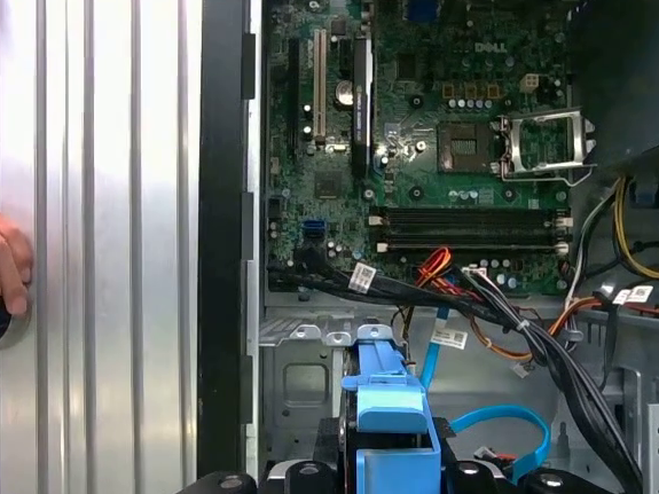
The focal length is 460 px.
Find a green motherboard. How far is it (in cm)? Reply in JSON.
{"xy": [449, 72], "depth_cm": 36.8}
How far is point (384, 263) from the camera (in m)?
0.359
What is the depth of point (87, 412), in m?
0.376
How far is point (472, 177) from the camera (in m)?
0.366
